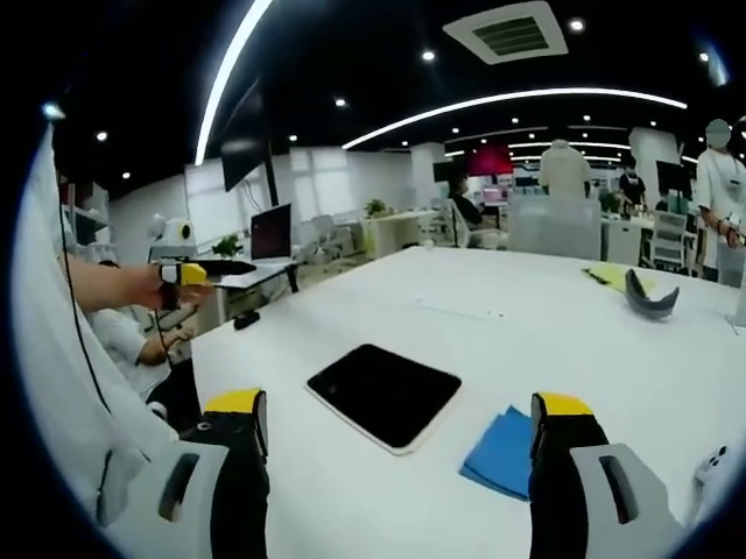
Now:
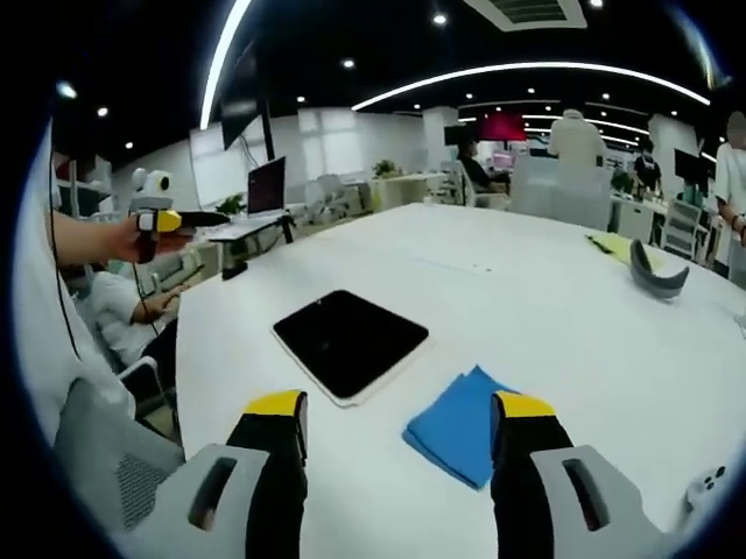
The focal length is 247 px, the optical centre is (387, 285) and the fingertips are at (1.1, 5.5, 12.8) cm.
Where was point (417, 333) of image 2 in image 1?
[452, 383]
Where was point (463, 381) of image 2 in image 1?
[501, 420]
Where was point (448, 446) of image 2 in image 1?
[501, 474]
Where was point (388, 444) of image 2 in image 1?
[447, 481]
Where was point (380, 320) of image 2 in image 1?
[414, 373]
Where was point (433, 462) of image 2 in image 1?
[489, 489]
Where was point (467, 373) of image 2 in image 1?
[504, 412]
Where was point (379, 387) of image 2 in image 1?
[428, 434]
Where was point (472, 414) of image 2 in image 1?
[515, 444]
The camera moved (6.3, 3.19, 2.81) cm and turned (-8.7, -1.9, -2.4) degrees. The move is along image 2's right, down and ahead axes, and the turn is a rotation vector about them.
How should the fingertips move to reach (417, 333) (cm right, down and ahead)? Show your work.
Match in image 1: (452, 383)
Lens distortion: too large to triangulate
Depth by eye ≈ 33.3 cm
Right of the camera = (x − centre x) × depth ÷ focal length = (417 − 387) × 33.3 ÷ 247 = 4.0 cm
Down from the camera = (y − centre y) × depth ÷ focal length = (333 − 285) × 33.3 ÷ 247 = 6.5 cm
Offset = (right, down, depth) − fingertips = (4.0, 6.5, 33.3) − (1.1, 5.5, 12.8) = (2.9, 1.0, 20.5) cm
Between the fingers? no
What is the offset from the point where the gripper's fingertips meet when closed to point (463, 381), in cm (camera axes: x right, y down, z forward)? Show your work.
Match in image 1: (501, 420)
Lens distortion: too large to triangulate
Depth by eye ≈ 23.3 cm
Right of the camera ≈ 7.8 cm
Down from the camera ≈ 9.9 cm
Offset = (right, down, depth) − fingertips = (7.8, 9.9, 23.3) − (1.1, 5.5, 12.8) = (6.7, 4.4, 10.5) cm
Between the fingers? no
